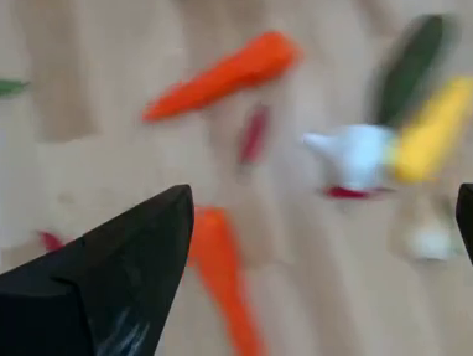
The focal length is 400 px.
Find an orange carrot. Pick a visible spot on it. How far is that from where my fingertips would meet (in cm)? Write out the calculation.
Where the fingertips would meet: at (327, 204), depth ≈ 10.9 cm
Orange carrot: at (222, 77), depth ≈ 34.5 cm
Forward = object depth − fingertip depth = 34.5 − 10.9 = 23.6 cm
Right of the fingertips ≈ -6.7 cm
Down from the fingertips ≈ -6.8 cm
Total distance = √(forward² + right² + down²) = √(23.6² + (-6.7)² + (-6.8)²) = 25.5 cm
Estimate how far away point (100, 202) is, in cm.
33.1
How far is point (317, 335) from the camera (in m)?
0.335
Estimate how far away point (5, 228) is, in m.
0.316
